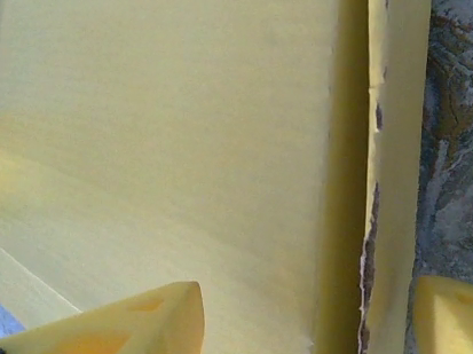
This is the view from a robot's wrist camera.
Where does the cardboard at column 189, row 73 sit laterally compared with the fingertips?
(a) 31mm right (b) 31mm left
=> (b)
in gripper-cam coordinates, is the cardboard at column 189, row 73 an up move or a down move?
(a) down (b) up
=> (b)
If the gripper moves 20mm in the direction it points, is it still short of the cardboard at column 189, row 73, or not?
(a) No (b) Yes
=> (b)
